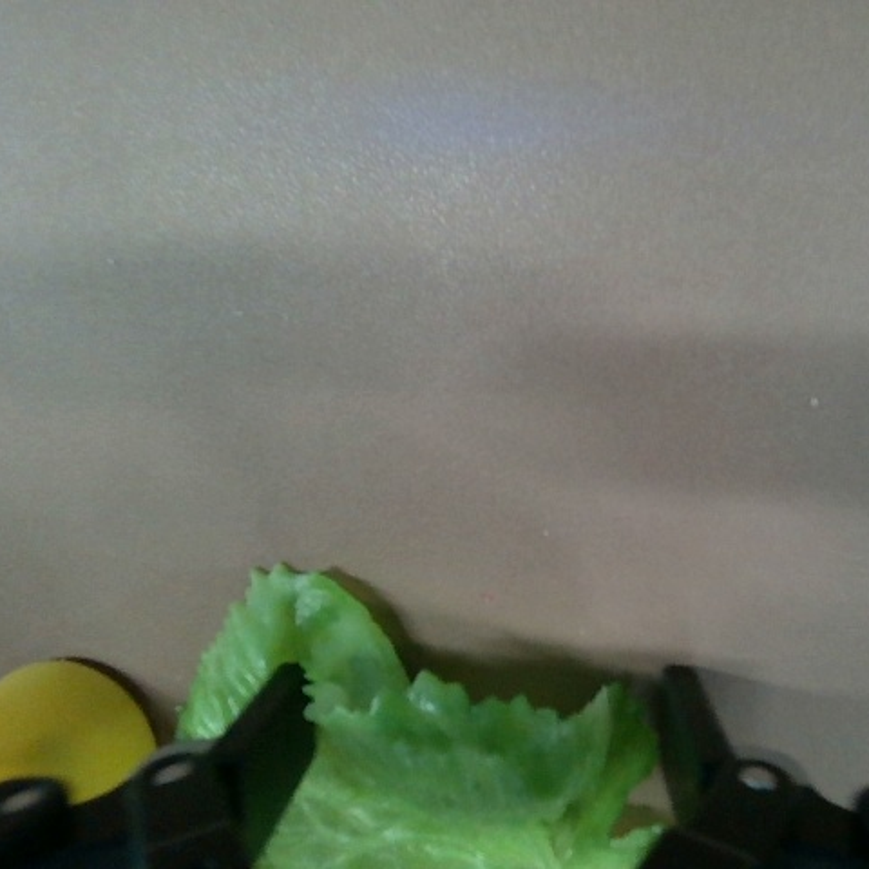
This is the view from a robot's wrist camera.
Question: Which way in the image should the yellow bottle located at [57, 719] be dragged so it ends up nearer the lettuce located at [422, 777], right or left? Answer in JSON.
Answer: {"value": "right"}

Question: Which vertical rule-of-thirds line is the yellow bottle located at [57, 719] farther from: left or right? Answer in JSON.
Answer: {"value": "right"}

